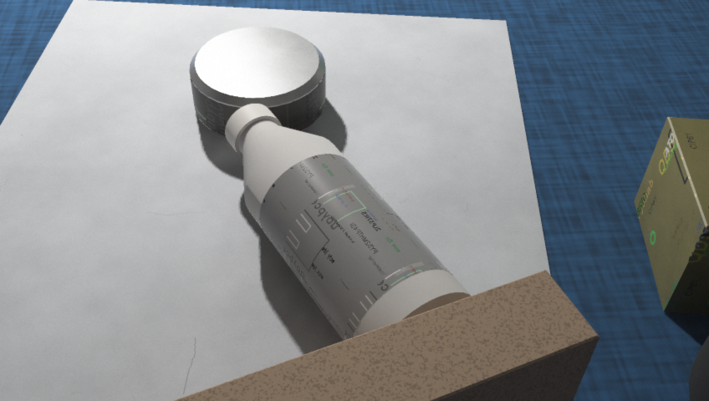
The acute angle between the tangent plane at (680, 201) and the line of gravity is 0 deg.
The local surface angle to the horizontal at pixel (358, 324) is 64 deg.
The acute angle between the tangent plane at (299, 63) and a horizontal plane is 0 deg.
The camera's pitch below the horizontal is 45 deg.
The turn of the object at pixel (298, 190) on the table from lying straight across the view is 58 deg.
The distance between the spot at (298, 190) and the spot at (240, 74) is 13.0 centimetres.
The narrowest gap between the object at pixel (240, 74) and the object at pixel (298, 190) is 0.8 centimetres.
